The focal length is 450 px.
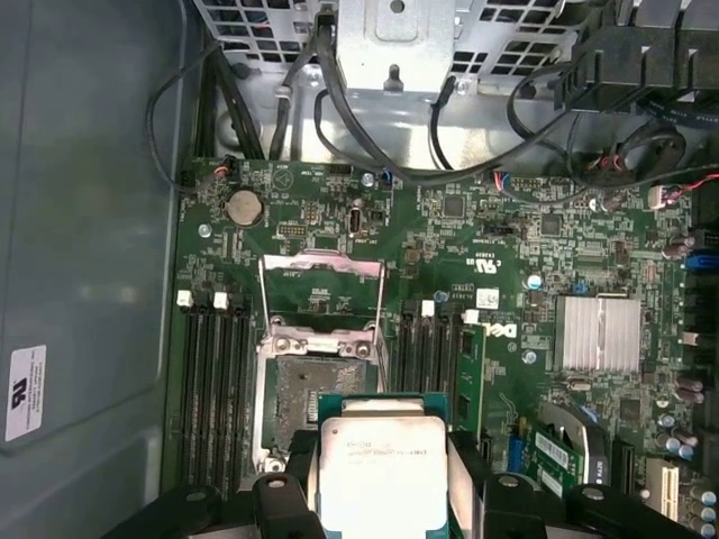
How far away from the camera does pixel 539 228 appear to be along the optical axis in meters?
0.263

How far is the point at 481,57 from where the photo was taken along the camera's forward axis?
0.253 metres

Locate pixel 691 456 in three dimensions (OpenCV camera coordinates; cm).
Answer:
(19.3, 10.5, 25.5)

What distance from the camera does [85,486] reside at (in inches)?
7.54

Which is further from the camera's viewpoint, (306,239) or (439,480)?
(306,239)

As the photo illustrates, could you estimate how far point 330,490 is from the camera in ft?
0.498

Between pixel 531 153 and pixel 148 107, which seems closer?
pixel 148 107

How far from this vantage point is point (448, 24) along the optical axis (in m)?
0.184

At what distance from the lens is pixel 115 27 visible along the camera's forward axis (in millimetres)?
190

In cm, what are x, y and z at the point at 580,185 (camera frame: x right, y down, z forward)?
(13.2, -5.3, 26.3)

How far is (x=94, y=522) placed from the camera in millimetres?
202

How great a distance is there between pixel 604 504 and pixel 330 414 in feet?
0.279

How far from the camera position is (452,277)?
10.31 inches

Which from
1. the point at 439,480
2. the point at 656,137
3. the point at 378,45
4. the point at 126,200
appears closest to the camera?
the point at 439,480

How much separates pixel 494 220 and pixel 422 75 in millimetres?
109

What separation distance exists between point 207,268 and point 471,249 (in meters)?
0.156

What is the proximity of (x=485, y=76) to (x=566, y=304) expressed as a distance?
14.6 centimetres
